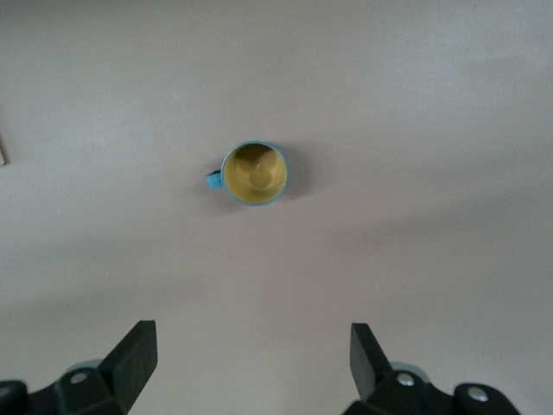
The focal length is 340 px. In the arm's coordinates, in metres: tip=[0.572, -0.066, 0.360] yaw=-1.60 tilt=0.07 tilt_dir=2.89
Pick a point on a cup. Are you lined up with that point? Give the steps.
Cup: at (252, 175)
Where the gripper would land: (273, 203)
Offset right in the image ~ -0.030 m
Offset up in the image ~ 0.045 m
Image right, in the arm's axes = (cos(yaw), sin(yaw)) = (cos(-1.60), sin(-1.60)) = (-0.029, -1.000)
Image up, in the arm's axes = (-sin(yaw), cos(yaw)) = (1.000, -0.029)
Move = offset right * image right + offset up * image up = -0.030 * (-0.029, -1.000) + 0.045 * (1.000, -0.029) = (0.046, 0.029) m
Goal = tip + move = (0.572, -0.066) + (0.046, 0.029) = (0.618, -0.037) m
Length of the move = sqrt(0.046**2 + 0.029**2) = 0.054 m
Lined up (within 0.02 m)? 0.054 >= 0.02, so no
